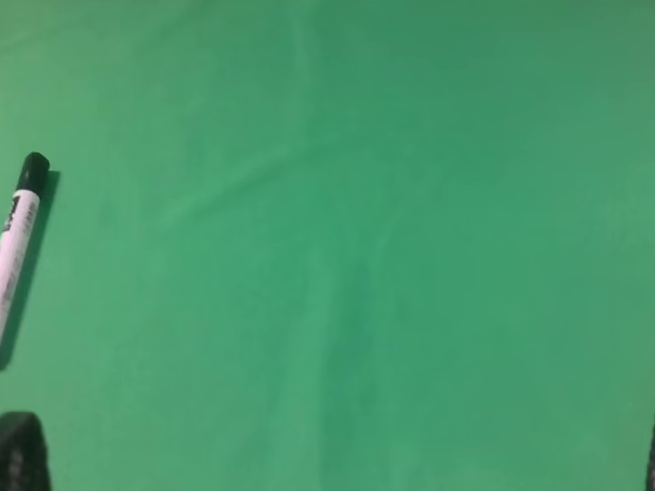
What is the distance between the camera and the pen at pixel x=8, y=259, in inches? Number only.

17.2

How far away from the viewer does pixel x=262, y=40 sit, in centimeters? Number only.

59.7

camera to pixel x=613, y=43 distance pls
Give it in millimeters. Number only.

595

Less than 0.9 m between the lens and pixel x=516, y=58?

Yes

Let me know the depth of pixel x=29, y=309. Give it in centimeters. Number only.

43.1

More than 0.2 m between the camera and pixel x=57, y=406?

Yes

